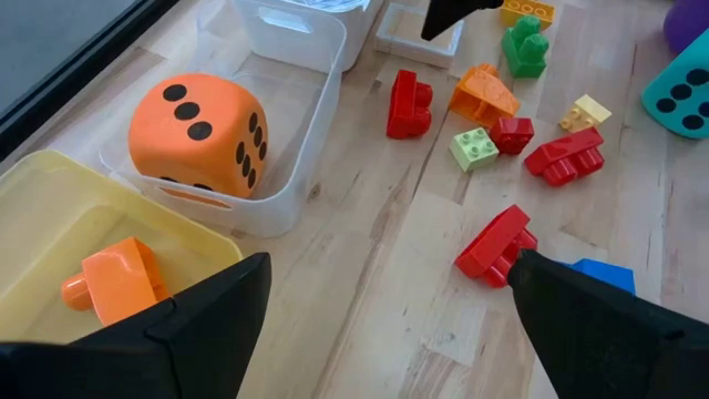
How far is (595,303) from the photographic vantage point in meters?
0.072

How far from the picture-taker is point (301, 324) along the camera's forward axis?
0.906 ft

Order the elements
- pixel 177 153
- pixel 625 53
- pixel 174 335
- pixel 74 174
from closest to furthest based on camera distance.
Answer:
pixel 174 335
pixel 177 153
pixel 74 174
pixel 625 53

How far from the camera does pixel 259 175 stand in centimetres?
31.6

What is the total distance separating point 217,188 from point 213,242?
0.040 m

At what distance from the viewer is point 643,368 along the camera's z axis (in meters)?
0.062

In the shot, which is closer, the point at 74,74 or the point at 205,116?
the point at 205,116

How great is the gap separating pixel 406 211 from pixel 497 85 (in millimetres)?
161

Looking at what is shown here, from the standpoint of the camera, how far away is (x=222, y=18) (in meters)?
0.432

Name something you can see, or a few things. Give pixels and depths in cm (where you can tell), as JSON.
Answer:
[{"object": "yellow tray", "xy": [67, 216], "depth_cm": 30.3}, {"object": "clear tray", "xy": [316, 100]}, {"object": "orange die", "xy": [199, 135], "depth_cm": 24.8}]

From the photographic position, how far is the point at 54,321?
0.882 ft

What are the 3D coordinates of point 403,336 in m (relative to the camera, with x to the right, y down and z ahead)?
(0.036, 0.102, 0.275)

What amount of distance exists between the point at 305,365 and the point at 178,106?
21.0 centimetres

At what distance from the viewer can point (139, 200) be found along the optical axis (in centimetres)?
27.1

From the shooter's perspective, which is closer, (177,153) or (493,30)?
(177,153)

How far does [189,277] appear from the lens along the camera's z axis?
289 mm

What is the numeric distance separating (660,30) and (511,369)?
0.488 metres

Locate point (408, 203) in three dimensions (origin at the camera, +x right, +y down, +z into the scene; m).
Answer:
(0.046, 0.000, 0.328)
